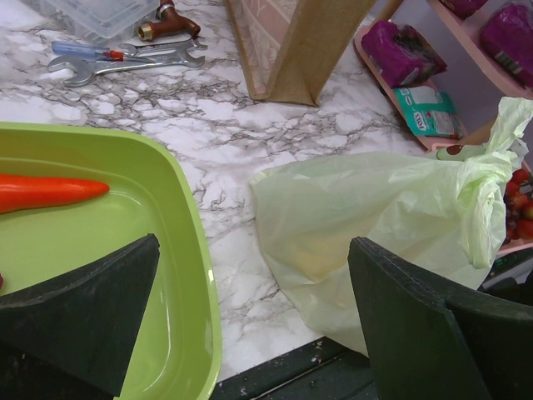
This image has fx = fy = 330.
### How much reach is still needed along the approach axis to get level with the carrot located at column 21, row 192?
around 12.8 centimetres

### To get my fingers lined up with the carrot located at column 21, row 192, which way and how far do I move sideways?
23.3 centimetres left

